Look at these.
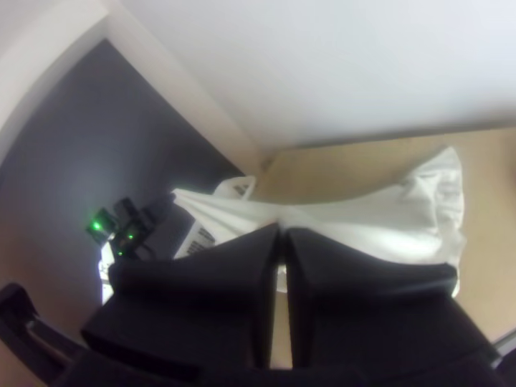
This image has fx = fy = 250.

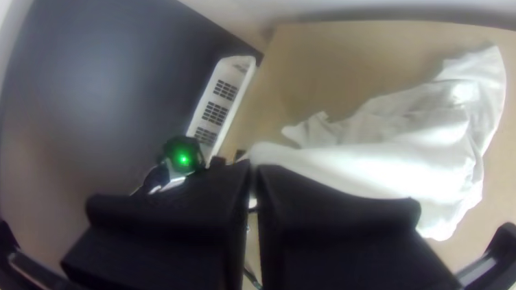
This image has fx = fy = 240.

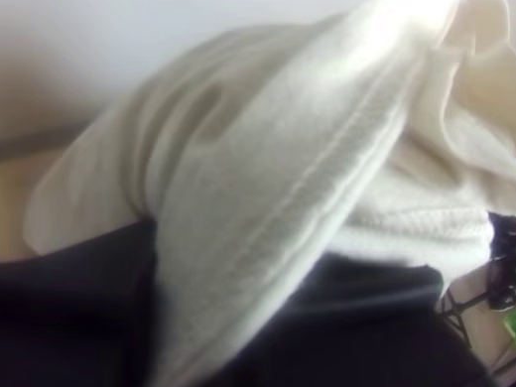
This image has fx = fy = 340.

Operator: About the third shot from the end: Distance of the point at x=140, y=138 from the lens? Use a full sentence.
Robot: Along the camera's viewing axis, the point at x=140, y=138 is 160.5 centimetres out.
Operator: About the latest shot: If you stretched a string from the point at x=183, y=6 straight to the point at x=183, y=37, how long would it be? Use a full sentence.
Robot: The point at x=183, y=6 and the point at x=183, y=37 sit about 5.2 centimetres from each other.
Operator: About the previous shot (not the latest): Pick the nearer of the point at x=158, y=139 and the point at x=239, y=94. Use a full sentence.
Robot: Of the point at x=158, y=139 and the point at x=239, y=94, nearest the camera position is the point at x=239, y=94.
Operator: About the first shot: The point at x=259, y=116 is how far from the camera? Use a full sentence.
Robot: Looking through the camera, the point at x=259, y=116 is about 118.7 centimetres away.
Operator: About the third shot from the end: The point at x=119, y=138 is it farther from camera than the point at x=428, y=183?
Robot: Yep
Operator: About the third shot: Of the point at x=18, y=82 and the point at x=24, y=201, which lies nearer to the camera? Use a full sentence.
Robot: Comparing how far the point at x=18, y=82 and the point at x=24, y=201 are from the camera, the nearer is the point at x=24, y=201.
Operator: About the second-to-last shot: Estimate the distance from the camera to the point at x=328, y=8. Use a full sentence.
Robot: The picture puts the point at x=328, y=8 at a depth of 73.6 centimetres.
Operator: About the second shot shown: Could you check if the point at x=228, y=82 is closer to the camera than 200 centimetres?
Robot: Yep
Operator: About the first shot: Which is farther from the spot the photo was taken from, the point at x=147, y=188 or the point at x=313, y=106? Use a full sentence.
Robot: Checking the point at x=147, y=188 against the point at x=313, y=106, the farther from the camera turns out to be the point at x=147, y=188.
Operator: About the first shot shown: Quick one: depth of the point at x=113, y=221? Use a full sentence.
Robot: The point at x=113, y=221 has a depth from the camera of 49.6 centimetres.
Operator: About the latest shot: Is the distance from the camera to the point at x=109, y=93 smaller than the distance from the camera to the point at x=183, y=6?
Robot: Nope
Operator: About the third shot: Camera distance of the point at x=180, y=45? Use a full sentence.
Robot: The range from the camera to the point at x=180, y=45 is 45.2 centimetres.
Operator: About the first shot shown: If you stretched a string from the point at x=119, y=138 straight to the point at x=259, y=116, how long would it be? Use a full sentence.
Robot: The direct distance between the point at x=119, y=138 and the point at x=259, y=116 works out to 105.3 centimetres.
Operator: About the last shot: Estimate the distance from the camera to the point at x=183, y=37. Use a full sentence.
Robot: Looking through the camera, the point at x=183, y=37 is about 44.2 centimetres away.
